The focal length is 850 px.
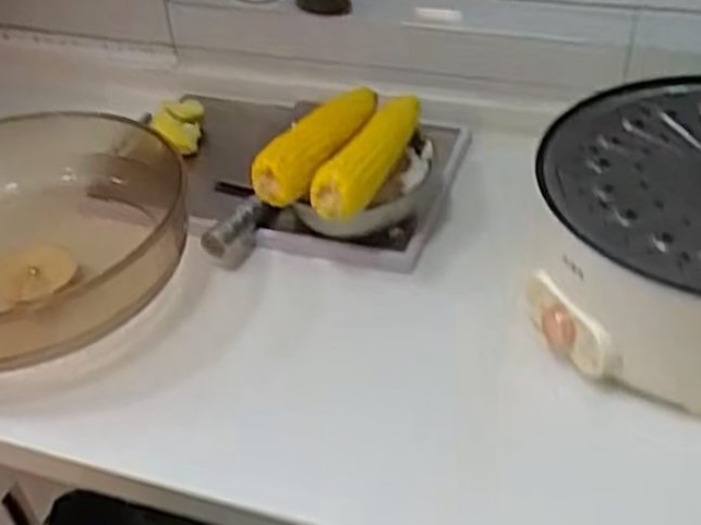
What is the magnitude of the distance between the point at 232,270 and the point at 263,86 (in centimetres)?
29.2

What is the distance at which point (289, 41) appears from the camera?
41.88 inches

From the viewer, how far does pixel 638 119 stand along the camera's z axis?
0.82 m

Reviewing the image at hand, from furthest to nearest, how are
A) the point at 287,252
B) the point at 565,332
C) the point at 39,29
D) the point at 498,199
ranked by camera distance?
the point at 39,29 > the point at 498,199 > the point at 287,252 > the point at 565,332

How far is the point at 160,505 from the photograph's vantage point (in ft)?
2.36

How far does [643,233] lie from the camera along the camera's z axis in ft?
2.28

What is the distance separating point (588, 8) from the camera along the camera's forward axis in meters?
1.01

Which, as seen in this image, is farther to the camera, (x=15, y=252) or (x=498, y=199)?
(x=498, y=199)

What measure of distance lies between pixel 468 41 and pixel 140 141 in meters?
0.40

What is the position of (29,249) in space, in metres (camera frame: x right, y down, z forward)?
(-0.336, -0.013, 0.894)

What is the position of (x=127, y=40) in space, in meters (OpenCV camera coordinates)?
(-0.297, -0.295, 1.134)

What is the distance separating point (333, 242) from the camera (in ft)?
2.95

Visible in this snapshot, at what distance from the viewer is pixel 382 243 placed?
0.90 meters

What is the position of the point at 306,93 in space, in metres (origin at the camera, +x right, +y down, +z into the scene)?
(-0.056, -0.217, 1.094)

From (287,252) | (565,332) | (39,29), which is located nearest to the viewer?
(565,332)

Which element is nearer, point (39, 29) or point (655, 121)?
point (655, 121)

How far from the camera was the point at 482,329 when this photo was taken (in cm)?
82.3

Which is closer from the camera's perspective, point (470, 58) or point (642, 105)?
point (642, 105)

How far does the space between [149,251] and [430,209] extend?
0.31m

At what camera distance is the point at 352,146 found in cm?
82.2

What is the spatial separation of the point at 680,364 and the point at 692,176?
174mm

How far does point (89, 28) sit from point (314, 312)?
53.8 centimetres

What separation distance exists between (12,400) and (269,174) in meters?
0.31
